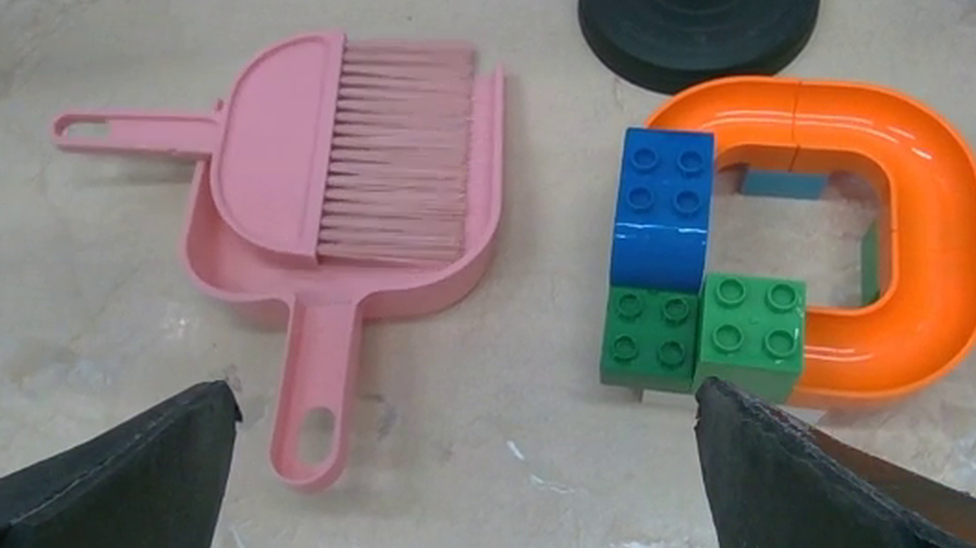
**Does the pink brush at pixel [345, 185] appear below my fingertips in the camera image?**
No

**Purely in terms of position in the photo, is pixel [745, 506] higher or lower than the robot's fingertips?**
Lower

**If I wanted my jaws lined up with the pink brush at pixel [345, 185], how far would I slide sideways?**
Left by 5.4 centimeters

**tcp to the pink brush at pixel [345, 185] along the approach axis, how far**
21.2 centimeters

